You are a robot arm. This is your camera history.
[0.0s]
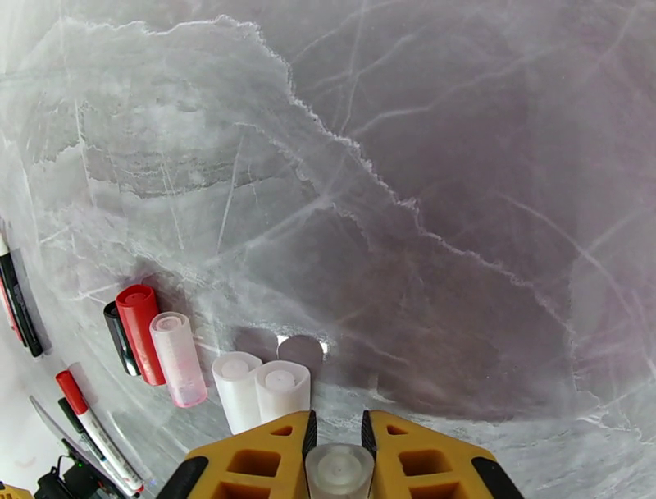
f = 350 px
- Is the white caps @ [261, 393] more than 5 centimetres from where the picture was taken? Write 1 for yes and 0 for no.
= 1
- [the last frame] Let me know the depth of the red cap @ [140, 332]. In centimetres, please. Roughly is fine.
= 11
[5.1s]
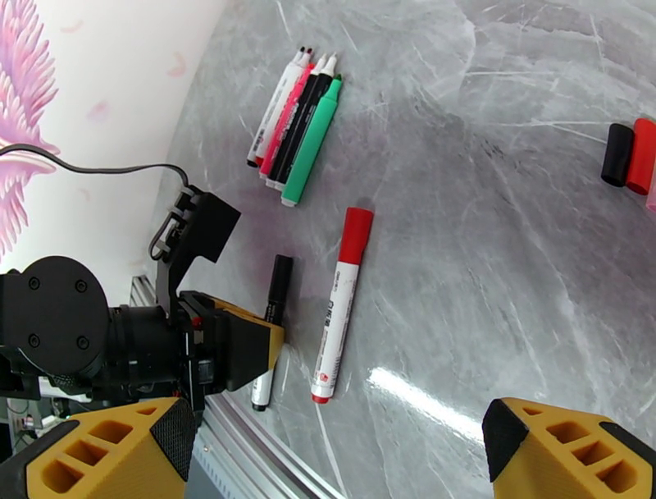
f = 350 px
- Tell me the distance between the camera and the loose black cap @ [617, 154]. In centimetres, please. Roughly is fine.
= 12
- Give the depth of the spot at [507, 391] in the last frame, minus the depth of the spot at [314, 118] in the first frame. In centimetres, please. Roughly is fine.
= 9
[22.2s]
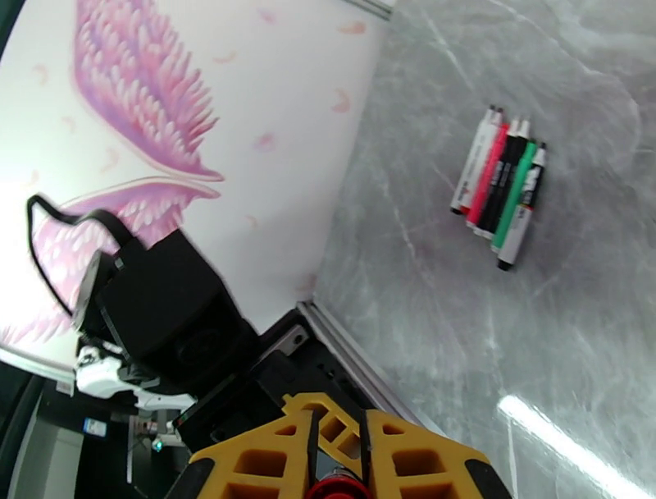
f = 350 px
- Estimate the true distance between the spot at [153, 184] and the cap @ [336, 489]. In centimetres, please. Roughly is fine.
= 70
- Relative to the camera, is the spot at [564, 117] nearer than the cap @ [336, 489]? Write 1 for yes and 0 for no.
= 0
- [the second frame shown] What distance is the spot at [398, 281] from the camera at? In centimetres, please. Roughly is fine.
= 22
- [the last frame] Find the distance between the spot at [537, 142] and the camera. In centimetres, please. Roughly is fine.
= 29
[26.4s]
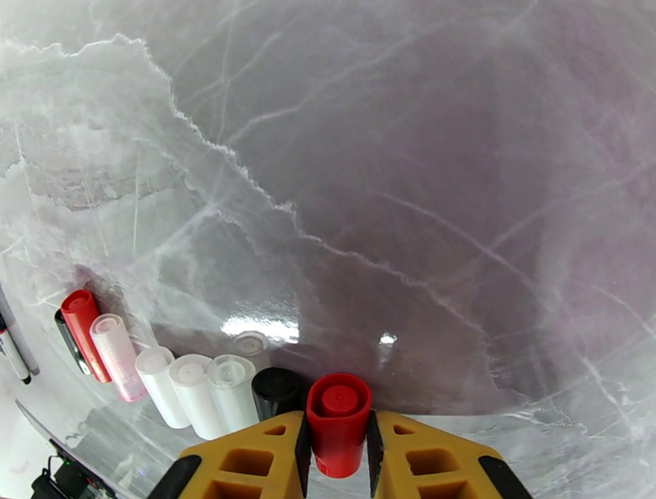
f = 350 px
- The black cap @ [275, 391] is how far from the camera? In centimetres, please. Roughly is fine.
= 9
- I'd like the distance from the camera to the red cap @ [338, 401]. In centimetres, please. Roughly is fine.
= 8
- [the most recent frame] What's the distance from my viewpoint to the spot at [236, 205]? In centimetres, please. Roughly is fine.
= 8
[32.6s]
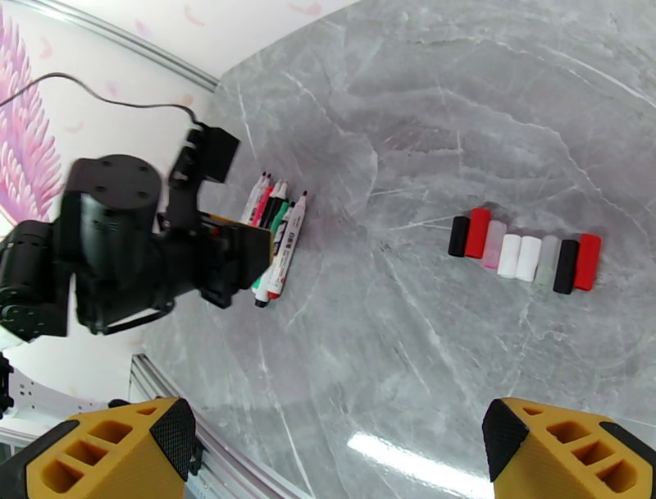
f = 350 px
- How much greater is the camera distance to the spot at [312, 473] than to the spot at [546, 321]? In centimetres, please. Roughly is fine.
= 10
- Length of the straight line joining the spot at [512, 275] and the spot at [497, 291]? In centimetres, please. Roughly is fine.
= 2
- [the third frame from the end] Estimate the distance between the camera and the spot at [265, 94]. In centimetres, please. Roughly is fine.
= 65
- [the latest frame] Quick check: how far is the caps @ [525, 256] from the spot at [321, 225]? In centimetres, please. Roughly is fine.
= 23
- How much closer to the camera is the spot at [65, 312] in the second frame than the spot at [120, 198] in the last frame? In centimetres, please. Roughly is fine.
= 4
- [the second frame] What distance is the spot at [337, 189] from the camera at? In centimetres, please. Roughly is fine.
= 27
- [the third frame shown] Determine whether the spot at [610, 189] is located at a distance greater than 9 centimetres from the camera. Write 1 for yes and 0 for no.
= 1
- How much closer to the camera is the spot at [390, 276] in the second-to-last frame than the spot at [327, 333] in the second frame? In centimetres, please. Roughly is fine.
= 16
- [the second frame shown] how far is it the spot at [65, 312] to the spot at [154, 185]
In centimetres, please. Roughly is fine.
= 58
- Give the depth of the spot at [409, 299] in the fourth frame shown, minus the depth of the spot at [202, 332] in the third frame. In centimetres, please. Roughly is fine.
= -3
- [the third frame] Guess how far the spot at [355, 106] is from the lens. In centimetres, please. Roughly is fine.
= 72
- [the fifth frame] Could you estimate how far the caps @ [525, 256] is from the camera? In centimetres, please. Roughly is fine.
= 23
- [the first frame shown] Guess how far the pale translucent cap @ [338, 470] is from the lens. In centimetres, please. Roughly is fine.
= 7
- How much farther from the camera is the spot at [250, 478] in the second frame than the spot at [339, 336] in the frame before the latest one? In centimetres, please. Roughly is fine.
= 23
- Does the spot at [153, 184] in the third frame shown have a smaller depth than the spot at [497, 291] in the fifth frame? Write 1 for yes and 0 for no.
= 0
